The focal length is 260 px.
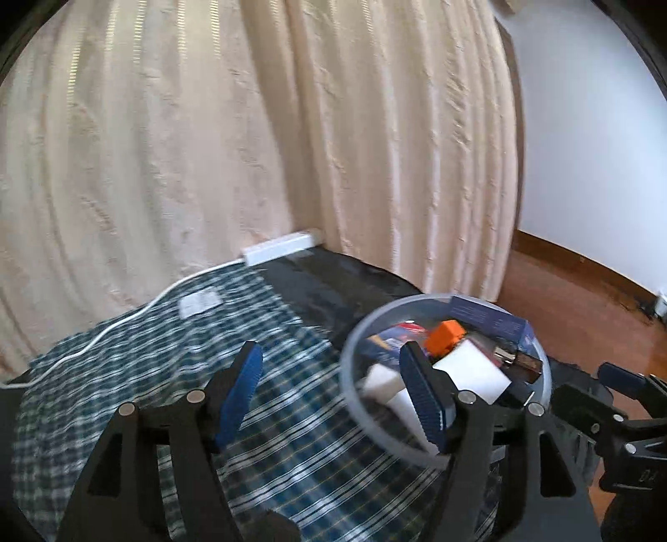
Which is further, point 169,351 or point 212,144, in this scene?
point 212,144

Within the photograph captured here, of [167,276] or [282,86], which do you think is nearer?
[282,86]

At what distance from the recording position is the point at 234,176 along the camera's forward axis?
0.454 metres

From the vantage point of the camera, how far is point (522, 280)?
1.556 meters

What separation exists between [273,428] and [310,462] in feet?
0.169

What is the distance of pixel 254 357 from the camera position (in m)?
0.106

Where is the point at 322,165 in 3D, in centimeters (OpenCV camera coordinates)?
(-1.4, -21.9, 46.2)

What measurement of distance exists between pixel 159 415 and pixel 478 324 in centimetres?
26.6

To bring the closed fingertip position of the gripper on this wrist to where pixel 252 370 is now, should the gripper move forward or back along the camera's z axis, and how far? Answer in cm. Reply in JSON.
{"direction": "back", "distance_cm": 2.9}

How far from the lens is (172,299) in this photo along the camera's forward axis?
44.6cm

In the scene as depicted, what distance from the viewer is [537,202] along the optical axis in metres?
1.657

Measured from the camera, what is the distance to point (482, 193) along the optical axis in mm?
968

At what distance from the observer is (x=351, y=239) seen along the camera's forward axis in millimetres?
643

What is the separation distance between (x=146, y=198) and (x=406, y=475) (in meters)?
0.532

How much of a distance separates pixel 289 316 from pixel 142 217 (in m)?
0.328

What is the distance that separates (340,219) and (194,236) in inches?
11.65

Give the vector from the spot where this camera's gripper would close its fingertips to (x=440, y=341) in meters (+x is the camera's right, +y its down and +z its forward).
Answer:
(0.103, 0.023, 0.086)

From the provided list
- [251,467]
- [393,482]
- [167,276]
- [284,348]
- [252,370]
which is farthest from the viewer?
[167,276]

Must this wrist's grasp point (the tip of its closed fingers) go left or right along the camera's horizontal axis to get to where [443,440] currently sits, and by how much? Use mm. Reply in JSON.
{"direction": "right", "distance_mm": 35}

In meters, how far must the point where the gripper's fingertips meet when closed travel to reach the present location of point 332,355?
0.166

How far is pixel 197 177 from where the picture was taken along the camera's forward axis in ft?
1.326

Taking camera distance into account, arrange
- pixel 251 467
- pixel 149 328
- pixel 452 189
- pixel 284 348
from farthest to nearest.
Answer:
1. pixel 452 189
2. pixel 149 328
3. pixel 284 348
4. pixel 251 467

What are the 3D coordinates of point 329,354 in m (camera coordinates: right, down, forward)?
(0.000, 0.088, 0.289)

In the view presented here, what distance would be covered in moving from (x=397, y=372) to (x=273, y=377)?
136 mm

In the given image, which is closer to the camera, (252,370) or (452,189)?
(252,370)

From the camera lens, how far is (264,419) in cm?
22.1

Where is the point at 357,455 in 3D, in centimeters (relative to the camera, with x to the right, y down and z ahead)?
(2.4, 15.3, 18.3)
